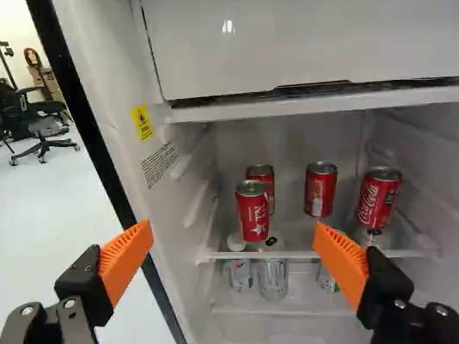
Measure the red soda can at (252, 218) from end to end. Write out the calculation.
Real size ~ 11.1 cm
Edges: (250, 179), (254, 241)
Size in pixels = sqrt((254 - 250)**2 + (241 - 179)**2) = 62 px
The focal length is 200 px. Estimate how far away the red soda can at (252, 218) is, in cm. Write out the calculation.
Depth = focal length * real size / size in pixels = 200 * 11.1 / 62 = 35.8 cm
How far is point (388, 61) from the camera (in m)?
0.203
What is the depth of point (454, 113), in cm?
27.7
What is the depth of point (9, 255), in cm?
94.7
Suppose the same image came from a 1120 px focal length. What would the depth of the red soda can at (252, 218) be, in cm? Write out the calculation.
Depth = focal length * real size / size in pixels = 1120 * 11.1 / 62 = 200.5 cm
